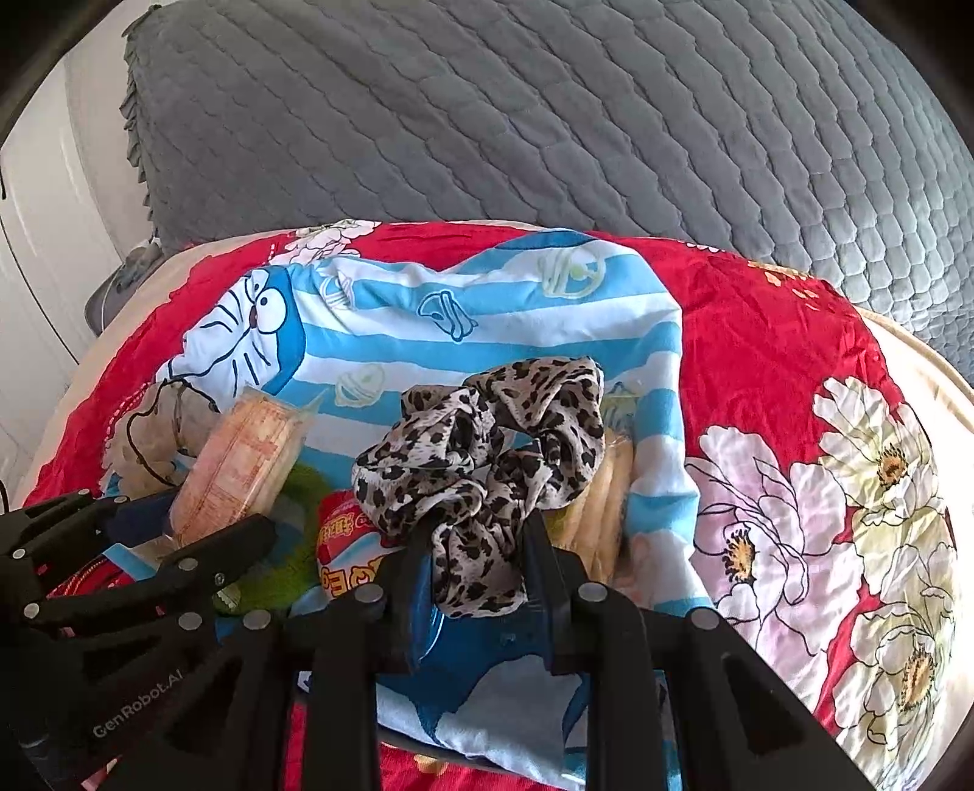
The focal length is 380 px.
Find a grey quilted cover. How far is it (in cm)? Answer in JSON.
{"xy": [487, 122], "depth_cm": 30.5}
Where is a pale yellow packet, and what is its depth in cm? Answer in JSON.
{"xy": [602, 493], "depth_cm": 12.3}
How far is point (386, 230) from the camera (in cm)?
34.4
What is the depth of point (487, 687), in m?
0.115
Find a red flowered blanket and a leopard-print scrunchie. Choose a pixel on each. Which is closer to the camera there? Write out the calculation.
Red flowered blanket: at (779, 365), depth: about 19.0 cm
Leopard-print scrunchie: at (487, 451), depth: about 11.4 cm
Comparison: 11.4 < 19.0
Answer: leopard-print scrunchie
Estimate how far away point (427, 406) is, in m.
0.124
